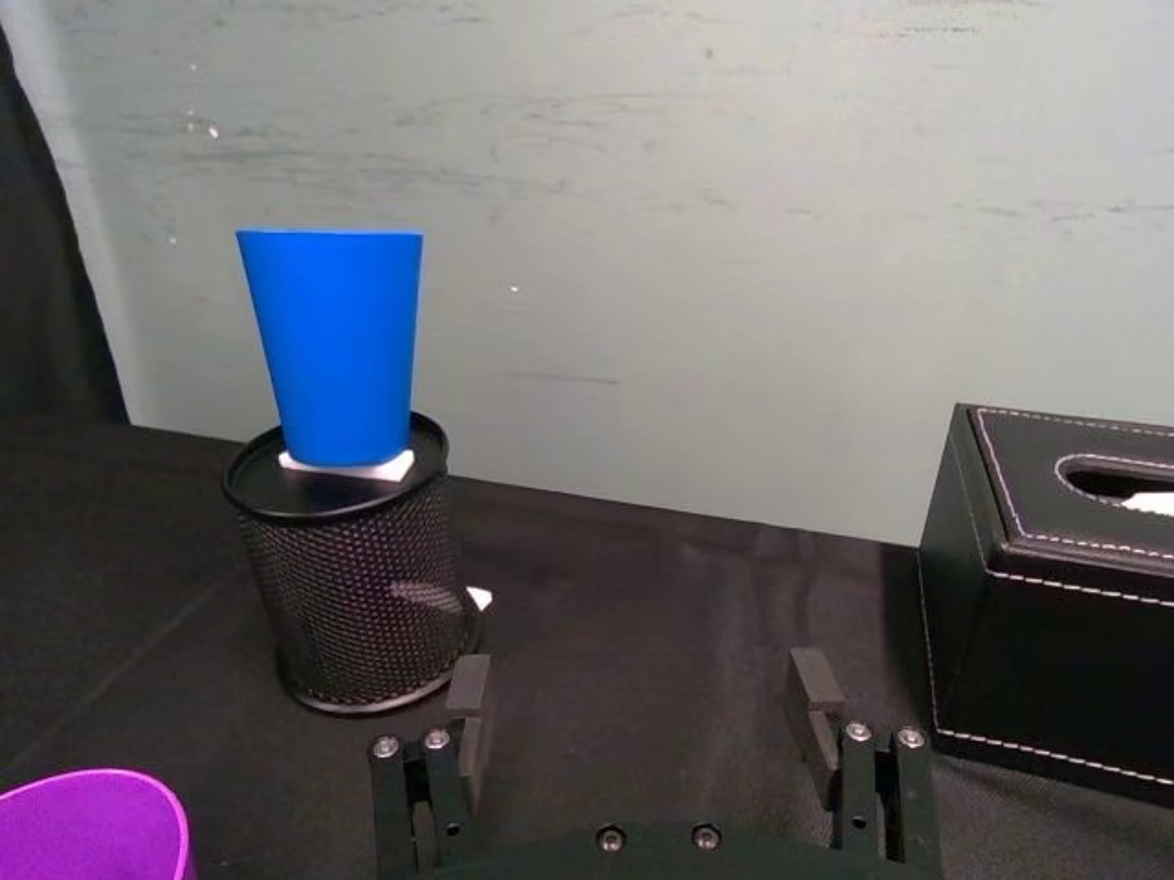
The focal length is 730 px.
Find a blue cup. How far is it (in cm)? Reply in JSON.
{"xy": [336, 294], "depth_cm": 23.2}
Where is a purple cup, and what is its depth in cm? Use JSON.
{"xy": [87, 824], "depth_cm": 17.0}
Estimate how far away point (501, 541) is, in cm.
39.7
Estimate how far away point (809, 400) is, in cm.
69.0
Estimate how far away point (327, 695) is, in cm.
28.6
